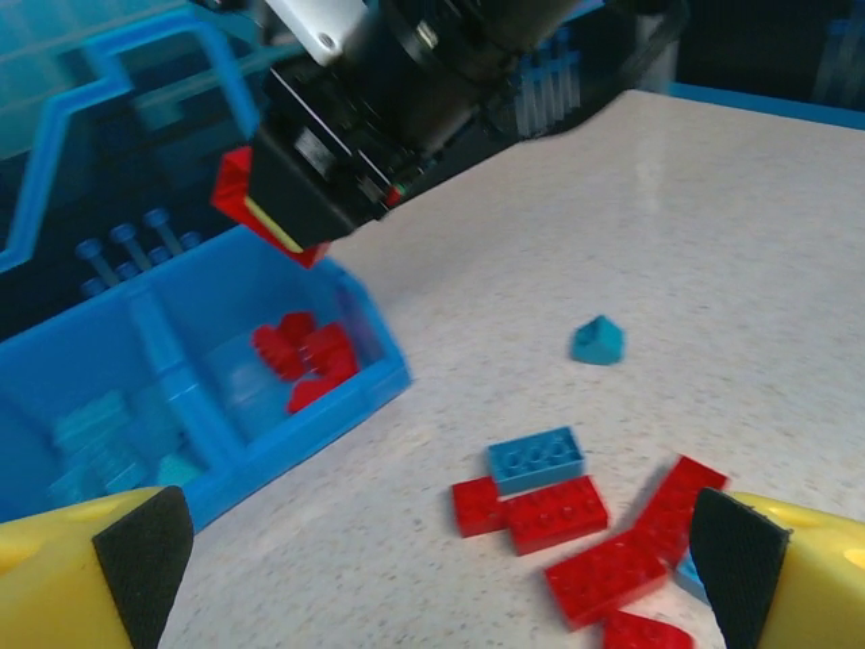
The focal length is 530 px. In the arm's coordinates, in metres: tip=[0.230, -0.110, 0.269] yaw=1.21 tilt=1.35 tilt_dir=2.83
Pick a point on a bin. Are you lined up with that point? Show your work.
Bin: at (311, 406)
Going straight down, the gripper lands: below the image
Offset right in the image ≈ -0.142 m
Offset up in the image ≈ 0.218 m
Image right, in the arm's axes = (cos(yaw), sin(yaw)) = (cos(1.21), sin(1.21)) = (0.353, 0.936)
Image up, in the arm's axes = (-sin(yaw), cos(yaw)) = (-0.936, 0.353)
Move = offset right × image right + offset up × image up = -0.142 × (0.353, 0.936) + 0.218 × (-0.936, 0.353) = (-0.254, -0.056) m
Goal = tip + move = (0.230, -0.110) + (-0.254, -0.056) = (-0.024, -0.166) m
Distance to move = √((-0.254)² + (-0.056)²) = 0.260 m
Lined up (within 0.02 m)? 0.260 ≥ 0.02, so no
